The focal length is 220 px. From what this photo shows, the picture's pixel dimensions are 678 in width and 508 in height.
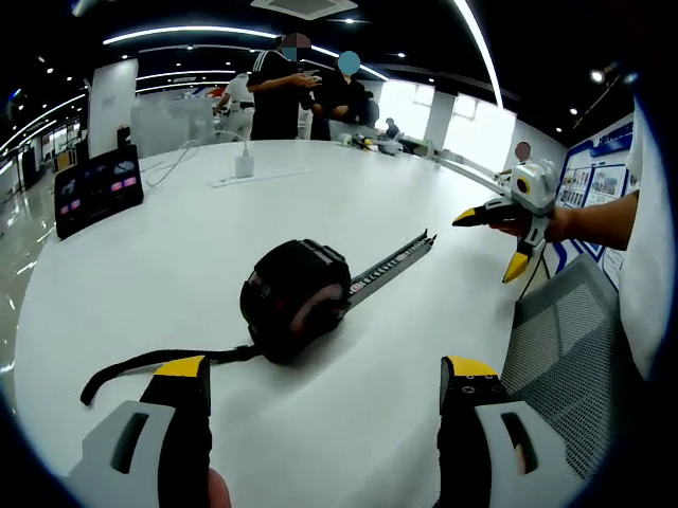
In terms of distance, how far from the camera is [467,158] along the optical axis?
13.644 feet

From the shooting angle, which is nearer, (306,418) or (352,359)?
(306,418)

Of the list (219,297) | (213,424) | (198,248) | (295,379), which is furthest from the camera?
(198,248)

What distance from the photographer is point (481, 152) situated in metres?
3.881

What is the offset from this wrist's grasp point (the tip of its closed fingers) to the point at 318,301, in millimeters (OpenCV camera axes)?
(-13, -30, 27)

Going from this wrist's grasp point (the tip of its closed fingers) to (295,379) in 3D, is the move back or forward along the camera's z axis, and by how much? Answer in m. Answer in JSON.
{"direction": "forward", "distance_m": 0.036}

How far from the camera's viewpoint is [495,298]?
274mm

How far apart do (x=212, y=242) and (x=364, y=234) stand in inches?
9.07

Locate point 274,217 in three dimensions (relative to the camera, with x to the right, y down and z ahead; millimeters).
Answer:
(-93, -64, 352)

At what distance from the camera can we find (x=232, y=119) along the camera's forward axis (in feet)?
6.693

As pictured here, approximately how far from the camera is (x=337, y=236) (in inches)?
13.23

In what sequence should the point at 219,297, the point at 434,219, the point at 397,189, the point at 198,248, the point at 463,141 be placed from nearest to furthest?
the point at 219,297
the point at 198,248
the point at 434,219
the point at 397,189
the point at 463,141

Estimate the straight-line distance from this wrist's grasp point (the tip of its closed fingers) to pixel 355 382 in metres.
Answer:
0.061

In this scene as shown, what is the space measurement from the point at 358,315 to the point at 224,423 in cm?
15.9

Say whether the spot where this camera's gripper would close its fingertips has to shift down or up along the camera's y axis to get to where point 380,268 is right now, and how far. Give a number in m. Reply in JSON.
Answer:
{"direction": "up", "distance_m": 0.045}

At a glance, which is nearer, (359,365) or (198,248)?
(359,365)

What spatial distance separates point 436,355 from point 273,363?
153 millimetres

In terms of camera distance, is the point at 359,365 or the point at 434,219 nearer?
the point at 359,365

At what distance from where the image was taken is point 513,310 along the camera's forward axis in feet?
0.842

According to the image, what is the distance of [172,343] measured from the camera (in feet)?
0.480

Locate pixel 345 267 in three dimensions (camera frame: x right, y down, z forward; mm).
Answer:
(9, 7, 156)

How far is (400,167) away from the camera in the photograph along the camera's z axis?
0.971 m

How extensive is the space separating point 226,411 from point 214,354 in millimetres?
46

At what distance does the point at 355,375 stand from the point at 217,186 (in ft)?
1.491

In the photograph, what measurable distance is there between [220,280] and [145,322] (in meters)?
0.097

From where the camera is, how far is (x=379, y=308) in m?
0.231

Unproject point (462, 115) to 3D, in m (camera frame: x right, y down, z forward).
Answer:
(3.052, -3.316, 3.818)
